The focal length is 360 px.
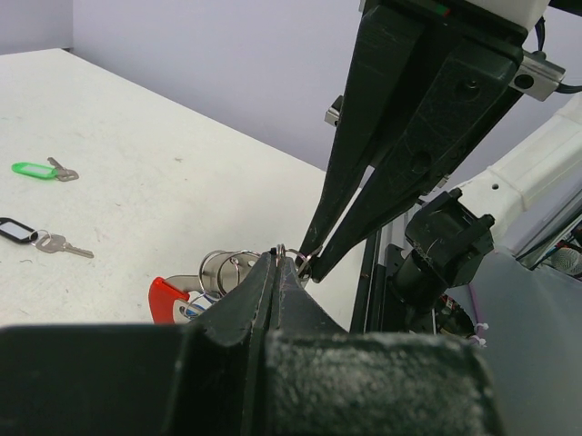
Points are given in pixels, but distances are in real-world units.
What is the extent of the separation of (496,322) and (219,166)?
0.481 meters

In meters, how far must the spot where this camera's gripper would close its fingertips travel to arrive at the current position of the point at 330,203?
0.040

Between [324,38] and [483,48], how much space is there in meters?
0.563

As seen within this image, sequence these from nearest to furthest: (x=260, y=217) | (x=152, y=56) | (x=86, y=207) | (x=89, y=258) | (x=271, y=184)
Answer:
(x=89, y=258) → (x=86, y=207) → (x=260, y=217) → (x=271, y=184) → (x=152, y=56)

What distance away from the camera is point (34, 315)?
29.9cm

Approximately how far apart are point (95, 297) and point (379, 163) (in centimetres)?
29.6

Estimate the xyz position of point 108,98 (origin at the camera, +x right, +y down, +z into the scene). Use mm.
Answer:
(-317, -217, 623)

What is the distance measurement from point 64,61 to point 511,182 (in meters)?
0.777

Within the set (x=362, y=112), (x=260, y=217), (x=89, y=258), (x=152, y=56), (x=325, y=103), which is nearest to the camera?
(x=362, y=112)

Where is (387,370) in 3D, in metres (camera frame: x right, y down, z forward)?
(0.009, 0.013, 0.031)

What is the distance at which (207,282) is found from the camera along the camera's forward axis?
16.2 cm

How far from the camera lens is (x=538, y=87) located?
12.8 centimetres

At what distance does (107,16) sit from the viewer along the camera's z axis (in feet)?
2.320

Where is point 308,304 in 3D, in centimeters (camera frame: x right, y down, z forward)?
(0.5, 2.1, 9.2)

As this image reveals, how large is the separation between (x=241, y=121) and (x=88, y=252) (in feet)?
1.498

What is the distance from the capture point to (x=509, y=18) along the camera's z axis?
12.2 cm

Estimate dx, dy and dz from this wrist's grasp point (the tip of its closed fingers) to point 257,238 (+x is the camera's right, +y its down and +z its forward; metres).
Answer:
(-0.036, 0.005, 0.325)

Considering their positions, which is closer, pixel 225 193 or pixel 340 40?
pixel 225 193

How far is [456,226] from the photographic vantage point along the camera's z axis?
37.9cm

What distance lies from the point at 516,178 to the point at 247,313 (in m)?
0.384

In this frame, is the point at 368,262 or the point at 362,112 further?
the point at 368,262

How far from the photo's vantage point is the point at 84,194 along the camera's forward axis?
1.396 ft

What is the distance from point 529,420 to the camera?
397 millimetres

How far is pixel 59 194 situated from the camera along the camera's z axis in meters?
0.413

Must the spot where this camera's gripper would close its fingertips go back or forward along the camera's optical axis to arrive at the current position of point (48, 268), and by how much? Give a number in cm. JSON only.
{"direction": "forward", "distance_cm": 18.7}

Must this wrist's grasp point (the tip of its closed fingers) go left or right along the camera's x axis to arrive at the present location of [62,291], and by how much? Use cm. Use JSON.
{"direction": "left", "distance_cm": 20.2}

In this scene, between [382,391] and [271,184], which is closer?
[382,391]
